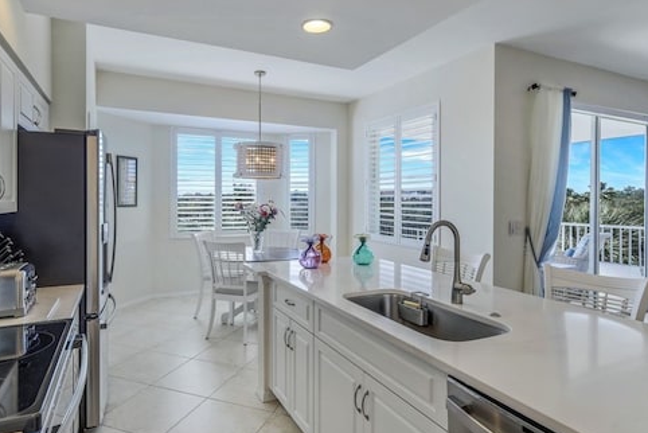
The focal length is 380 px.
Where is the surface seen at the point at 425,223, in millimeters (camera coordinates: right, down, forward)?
(1134, 73, 4391)

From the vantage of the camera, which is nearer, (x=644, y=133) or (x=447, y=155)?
(x=447, y=155)

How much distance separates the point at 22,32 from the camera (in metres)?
1.89

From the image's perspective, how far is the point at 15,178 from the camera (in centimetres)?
199

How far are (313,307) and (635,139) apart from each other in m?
5.60

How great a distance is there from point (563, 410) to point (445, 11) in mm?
1950

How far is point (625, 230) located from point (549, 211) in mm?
2729

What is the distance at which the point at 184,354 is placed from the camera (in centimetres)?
343

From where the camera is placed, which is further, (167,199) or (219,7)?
(167,199)

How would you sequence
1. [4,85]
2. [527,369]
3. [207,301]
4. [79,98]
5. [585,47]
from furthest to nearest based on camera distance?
[207,301], [585,47], [79,98], [4,85], [527,369]

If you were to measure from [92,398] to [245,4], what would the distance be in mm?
2483

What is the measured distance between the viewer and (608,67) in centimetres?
427

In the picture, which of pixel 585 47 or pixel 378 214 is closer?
pixel 585 47

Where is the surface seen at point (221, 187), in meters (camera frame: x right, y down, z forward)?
(-1.56, -0.44, 5.55)

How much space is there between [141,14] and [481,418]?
2.40m

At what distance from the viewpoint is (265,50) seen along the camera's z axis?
8.48 ft

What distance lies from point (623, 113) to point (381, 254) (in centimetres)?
324

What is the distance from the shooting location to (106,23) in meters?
2.12

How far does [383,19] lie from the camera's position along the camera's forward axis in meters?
2.14

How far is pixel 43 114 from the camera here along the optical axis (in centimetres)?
255

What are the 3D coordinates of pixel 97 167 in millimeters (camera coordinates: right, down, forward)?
(-1368, -297, 2163)

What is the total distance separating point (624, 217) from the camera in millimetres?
5578

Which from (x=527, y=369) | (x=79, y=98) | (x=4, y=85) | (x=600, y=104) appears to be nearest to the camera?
(x=527, y=369)
